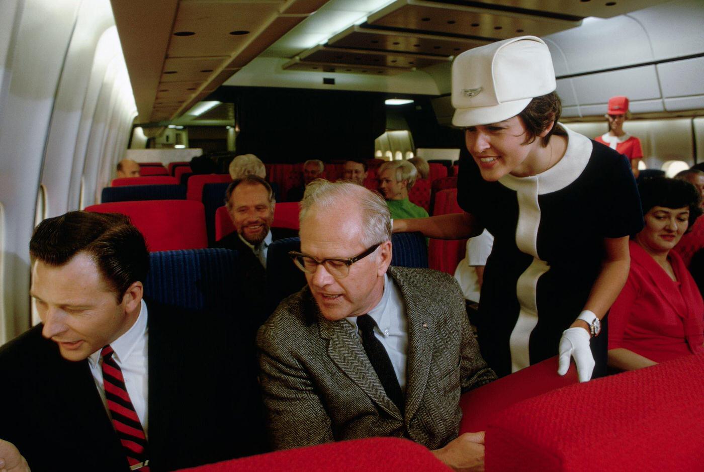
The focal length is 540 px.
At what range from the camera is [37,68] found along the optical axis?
3.70m

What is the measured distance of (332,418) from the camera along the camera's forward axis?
170 centimetres

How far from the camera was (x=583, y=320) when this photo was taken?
180cm

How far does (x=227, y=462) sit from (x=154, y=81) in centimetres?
849

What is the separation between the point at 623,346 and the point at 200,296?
202 centimetres

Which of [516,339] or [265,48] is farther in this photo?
[265,48]

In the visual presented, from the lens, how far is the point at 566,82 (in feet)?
39.9

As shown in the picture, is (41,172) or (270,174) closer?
(41,172)

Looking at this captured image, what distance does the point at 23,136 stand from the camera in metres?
3.86

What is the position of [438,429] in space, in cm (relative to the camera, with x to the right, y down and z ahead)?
(27, 61, 172)

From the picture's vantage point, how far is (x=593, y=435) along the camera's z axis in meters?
0.41

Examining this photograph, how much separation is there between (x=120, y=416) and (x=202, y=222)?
2.09 metres

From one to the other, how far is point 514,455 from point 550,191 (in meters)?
1.59

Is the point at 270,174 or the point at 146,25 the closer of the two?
the point at 146,25

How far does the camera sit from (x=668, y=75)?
31.8 feet

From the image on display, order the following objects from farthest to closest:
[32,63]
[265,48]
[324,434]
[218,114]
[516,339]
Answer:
1. [218,114]
2. [265,48]
3. [32,63]
4. [516,339]
5. [324,434]

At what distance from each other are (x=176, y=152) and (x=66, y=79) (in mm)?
14147

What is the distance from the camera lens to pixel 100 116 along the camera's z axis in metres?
9.18

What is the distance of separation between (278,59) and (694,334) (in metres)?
15.7

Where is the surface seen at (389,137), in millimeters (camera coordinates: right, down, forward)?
(1833, -4735, 26188)

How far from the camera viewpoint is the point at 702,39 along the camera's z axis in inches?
333

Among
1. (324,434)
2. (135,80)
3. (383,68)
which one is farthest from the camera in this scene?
(383,68)

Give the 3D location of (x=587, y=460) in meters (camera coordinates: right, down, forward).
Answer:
(0.17, 0.16, 0.40)
